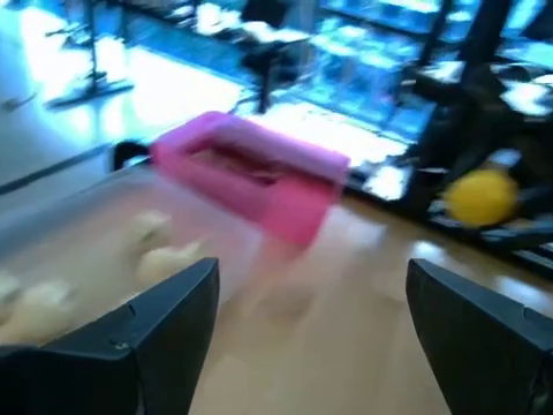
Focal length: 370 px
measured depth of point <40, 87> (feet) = 8.7
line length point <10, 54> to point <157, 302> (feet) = 12.7
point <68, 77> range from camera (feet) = 9.5
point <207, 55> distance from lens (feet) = 11.7
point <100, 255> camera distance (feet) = 1.3
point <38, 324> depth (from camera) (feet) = 1.0
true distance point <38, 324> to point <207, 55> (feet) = 11.9
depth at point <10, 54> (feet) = 10.0
